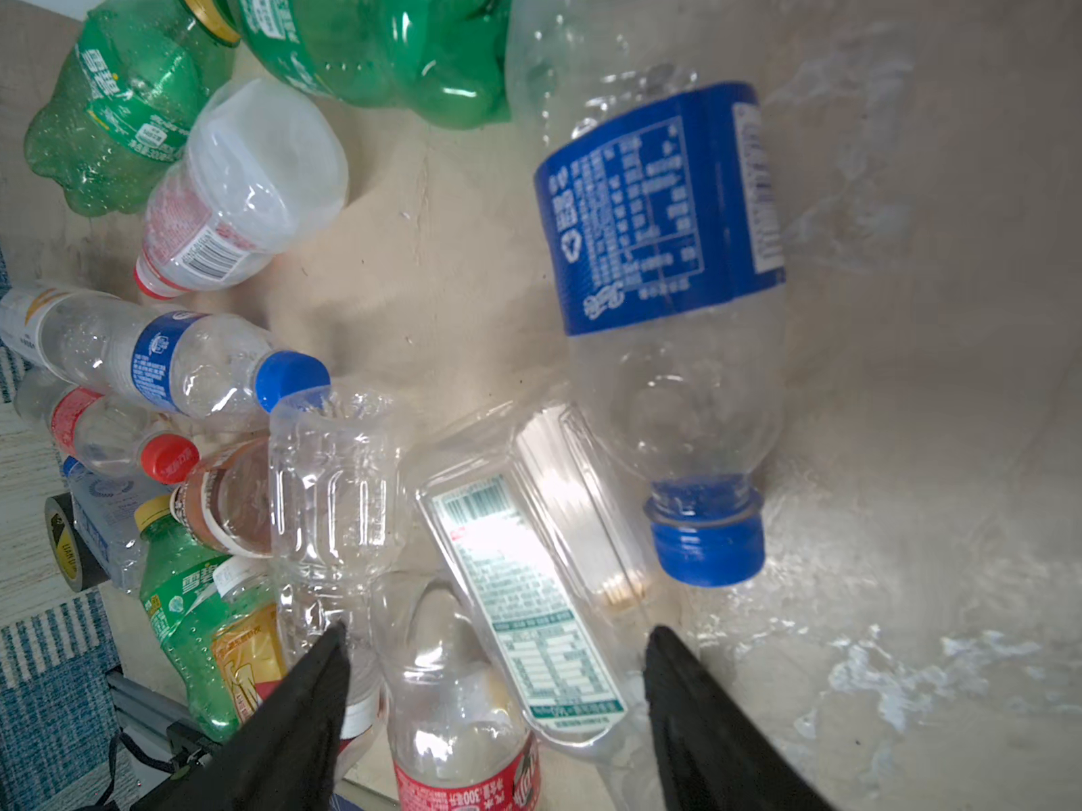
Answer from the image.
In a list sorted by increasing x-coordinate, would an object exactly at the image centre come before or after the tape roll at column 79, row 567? after
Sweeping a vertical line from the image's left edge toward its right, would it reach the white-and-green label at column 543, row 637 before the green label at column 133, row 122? no
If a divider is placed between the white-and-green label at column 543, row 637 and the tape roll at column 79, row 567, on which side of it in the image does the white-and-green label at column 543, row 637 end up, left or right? right
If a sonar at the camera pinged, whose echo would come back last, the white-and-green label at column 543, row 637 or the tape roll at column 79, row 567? the tape roll
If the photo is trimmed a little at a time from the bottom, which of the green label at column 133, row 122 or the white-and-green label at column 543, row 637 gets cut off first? the white-and-green label
